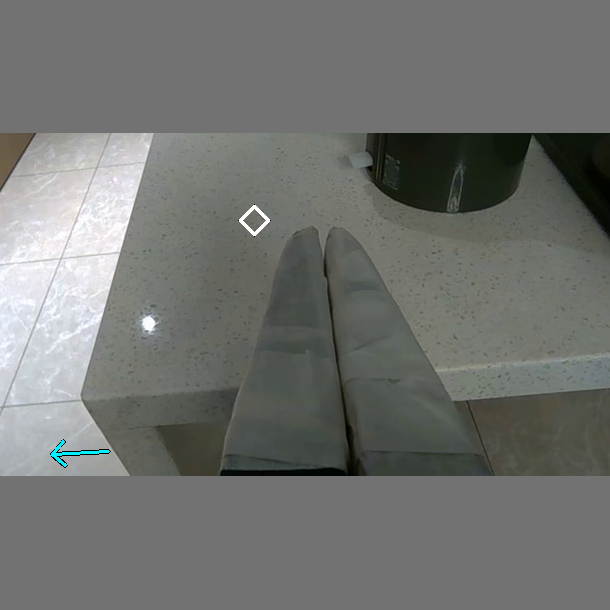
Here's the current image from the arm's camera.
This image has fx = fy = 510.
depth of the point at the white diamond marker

around 449 mm

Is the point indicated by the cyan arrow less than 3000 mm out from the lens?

yes

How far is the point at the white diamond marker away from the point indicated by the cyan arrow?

around 1063 mm

